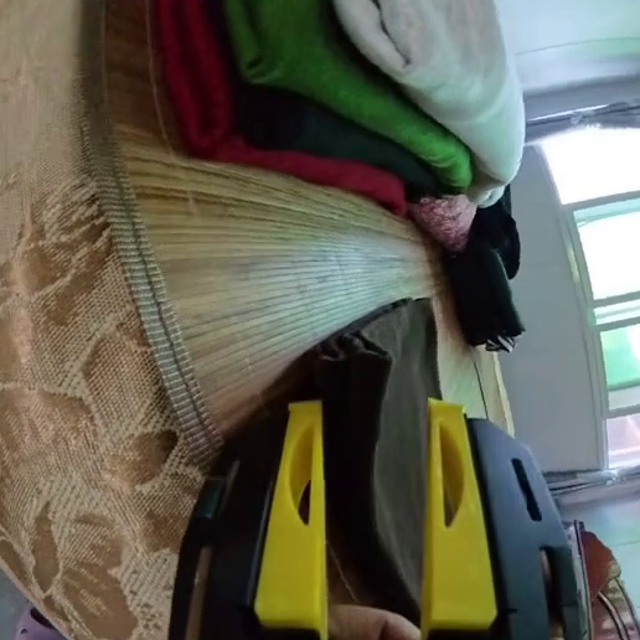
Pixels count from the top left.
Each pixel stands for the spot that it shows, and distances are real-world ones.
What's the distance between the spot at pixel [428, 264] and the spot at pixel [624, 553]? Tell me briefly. Looks like 2664 millimeters.
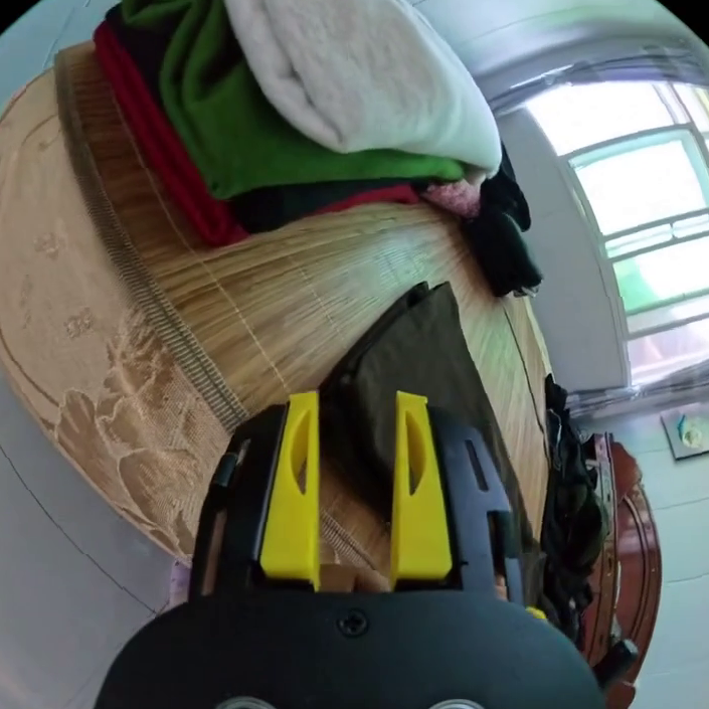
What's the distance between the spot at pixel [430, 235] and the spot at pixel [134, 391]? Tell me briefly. Looks like 564 millimeters.
